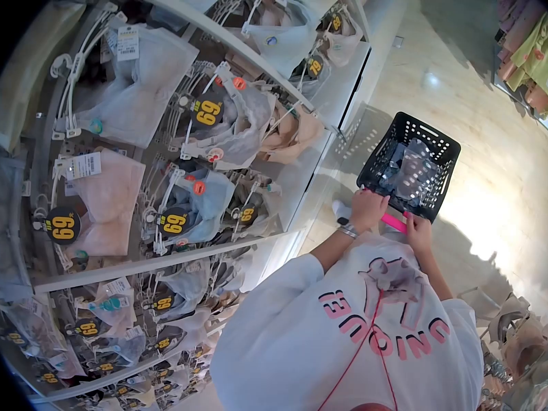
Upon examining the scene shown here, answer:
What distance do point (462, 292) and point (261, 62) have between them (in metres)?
1.676

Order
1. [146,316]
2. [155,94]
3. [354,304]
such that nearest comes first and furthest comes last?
[354,304] < [155,94] < [146,316]

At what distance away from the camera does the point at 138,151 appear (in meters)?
0.538

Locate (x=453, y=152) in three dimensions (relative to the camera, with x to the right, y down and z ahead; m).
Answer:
(0.858, -0.273, 0.718)

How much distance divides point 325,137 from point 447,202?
0.923m

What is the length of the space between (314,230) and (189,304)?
110.0cm

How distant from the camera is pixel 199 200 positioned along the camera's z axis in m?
0.607

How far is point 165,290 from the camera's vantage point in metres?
0.734

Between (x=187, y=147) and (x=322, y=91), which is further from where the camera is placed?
(x=322, y=91)

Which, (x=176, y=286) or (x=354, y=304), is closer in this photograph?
(x=354, y=304)

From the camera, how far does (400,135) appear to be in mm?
1006

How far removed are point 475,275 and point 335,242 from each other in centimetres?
132.5

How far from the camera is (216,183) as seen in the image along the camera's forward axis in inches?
25.20

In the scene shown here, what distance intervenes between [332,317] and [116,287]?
604 millimetres

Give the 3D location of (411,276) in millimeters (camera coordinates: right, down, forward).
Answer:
(236, 122, 293)

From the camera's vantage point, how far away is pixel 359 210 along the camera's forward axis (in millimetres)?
493

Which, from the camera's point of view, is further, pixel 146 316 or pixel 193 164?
pixel 146 316

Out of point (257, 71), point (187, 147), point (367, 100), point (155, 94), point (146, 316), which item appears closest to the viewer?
point (155, 94)

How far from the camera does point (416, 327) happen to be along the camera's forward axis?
0.671 ft

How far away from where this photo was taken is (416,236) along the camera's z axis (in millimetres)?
432

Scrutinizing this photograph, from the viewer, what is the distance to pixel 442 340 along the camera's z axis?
17.0 centimetres

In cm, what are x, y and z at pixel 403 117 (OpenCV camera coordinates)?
(63.7, -45.1, 84.1)

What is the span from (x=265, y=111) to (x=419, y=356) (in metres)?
0.624
